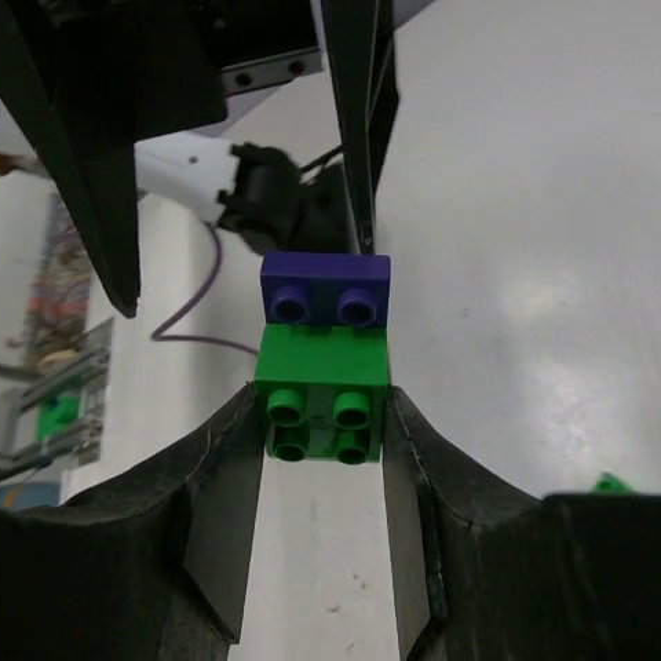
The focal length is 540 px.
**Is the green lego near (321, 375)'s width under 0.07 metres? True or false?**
True.

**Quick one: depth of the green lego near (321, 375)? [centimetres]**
12.5 centimetres.

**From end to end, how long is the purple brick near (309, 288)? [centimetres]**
3.0 centimetres.

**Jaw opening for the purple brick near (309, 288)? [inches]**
0.7 inches.

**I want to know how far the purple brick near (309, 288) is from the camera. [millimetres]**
129 millimetres.

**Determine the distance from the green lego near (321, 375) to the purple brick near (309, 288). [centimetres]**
2.1 centimetres.

